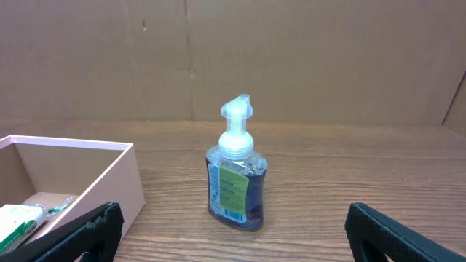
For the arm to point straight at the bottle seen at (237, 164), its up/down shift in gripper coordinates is 0.080 m down.
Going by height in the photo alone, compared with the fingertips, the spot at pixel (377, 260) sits lower.
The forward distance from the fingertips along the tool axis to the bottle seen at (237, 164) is 0.162 m.
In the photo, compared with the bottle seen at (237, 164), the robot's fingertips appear lower.
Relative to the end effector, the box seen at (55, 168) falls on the left.
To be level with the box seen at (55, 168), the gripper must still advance 0.217 m.
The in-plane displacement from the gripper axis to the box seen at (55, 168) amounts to 0.260 m to the left and 0.124 m down.
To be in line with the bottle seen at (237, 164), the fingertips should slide 0.006 m to the right.
